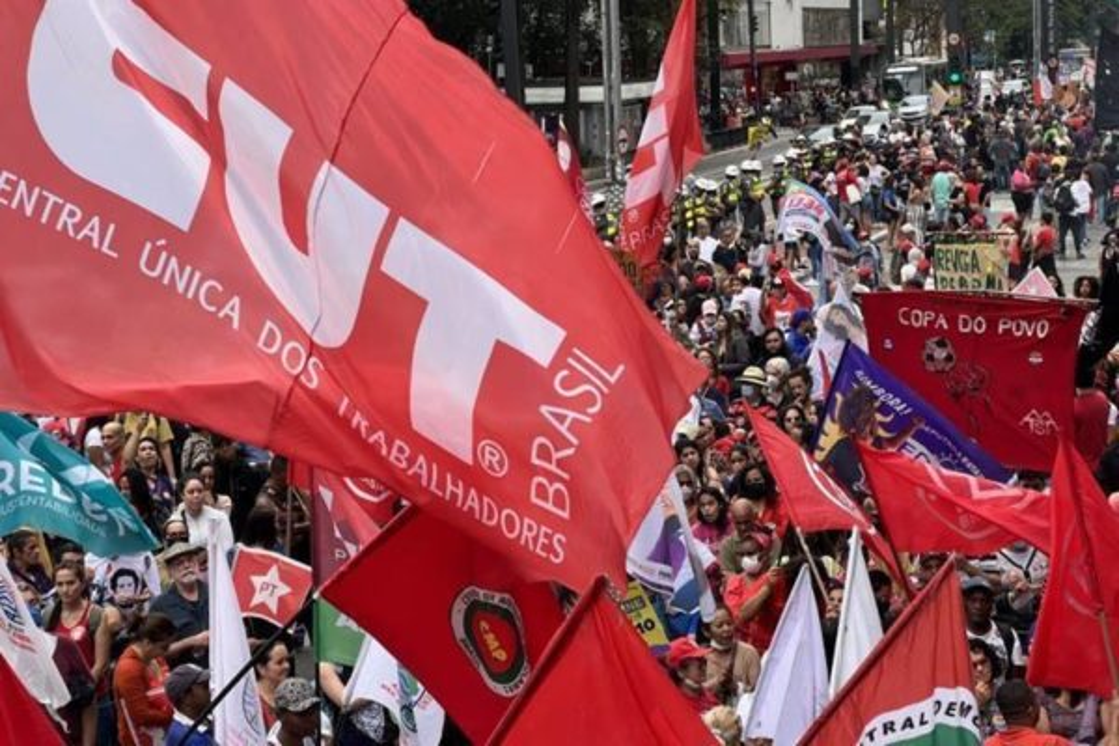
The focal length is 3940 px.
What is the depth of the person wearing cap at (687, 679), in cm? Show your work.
Edge pixels: (674, 639), (711, 707)
True size ≈ 27.0 cm
Size in the image = √((711 - 674)² + (707 - 639)²) = 77 px
Distance from the camera = focal length × true size / size in the image = 3940 × 27.0 / 77 = 1381.6 cm
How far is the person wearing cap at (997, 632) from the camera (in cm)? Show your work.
Edge pixels: (964, 577), (1018, 674)
True size ≈ 41.1 cm
Size in the image = √((1018 - 964)² + (674 - 577)²) = 111 px
Distance from the camera = focal length × true size / size in the image = 3940 × 41.1 / 111 = 1458.9 cm
